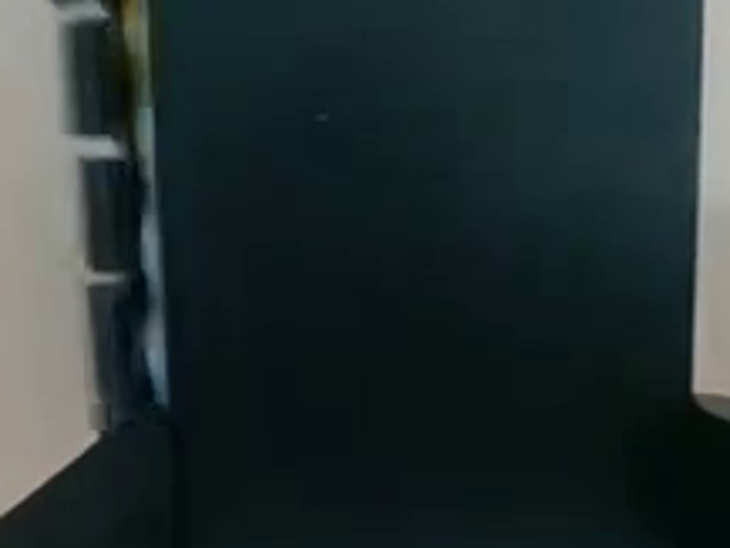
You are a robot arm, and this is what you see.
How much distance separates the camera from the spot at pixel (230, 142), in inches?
3.8in.
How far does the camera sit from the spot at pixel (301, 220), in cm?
9.8cm.
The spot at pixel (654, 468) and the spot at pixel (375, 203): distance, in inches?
1.4in.
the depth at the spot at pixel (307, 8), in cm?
9.5cm.
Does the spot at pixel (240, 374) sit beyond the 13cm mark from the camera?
Nope.
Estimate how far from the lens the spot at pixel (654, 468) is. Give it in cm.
10.4cm.
